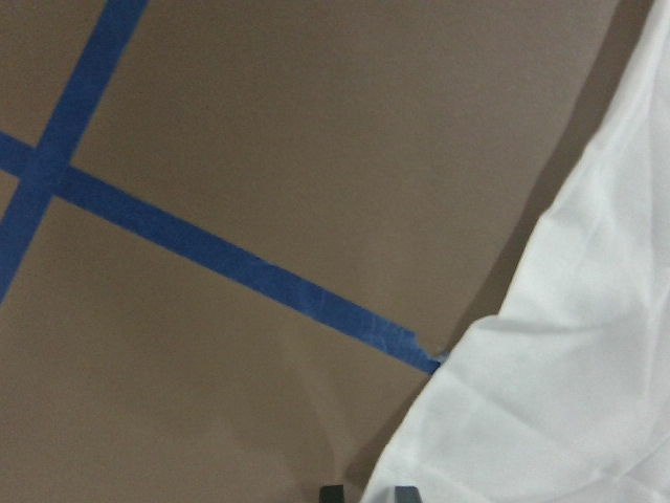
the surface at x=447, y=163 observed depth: 15.3 cm
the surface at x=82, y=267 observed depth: 14.5 cm
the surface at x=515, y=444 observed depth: 16.1 cm
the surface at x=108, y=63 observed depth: 14.1 cm
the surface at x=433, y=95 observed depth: 15.0 cm
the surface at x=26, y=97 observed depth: 13.9 cm
